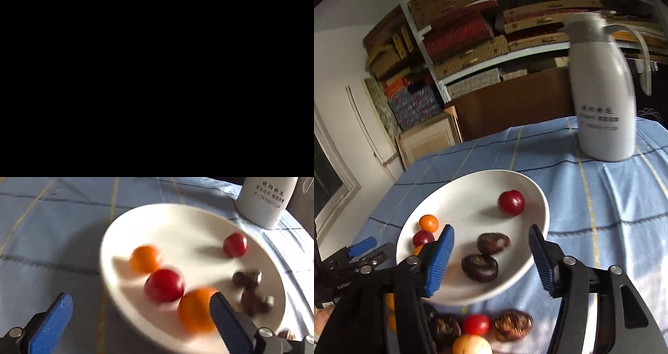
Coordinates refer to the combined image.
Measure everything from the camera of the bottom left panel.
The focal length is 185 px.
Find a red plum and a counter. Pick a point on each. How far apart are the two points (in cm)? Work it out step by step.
Red plum: pixel (164, 285), depth ~ 16.7 cm
Counter: pixel (23, 258), depth ~ 20.7 cm
Offset in the image plane ~ 17.7 cm
Depth offset = 20.7 - 16.7 = 4.0 cm
Total distance = sqrt(offset in the image plane**2 + depth offset**2) = sqrt(17.7**2 + 4.0**2) = 18.1 cm
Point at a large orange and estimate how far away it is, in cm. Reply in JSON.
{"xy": [196, 310], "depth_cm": 14.2}
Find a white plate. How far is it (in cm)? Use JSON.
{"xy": [173, 222], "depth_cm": 30.1}
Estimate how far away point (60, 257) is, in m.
0.222
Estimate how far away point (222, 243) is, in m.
0.294
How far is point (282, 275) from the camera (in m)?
0.270
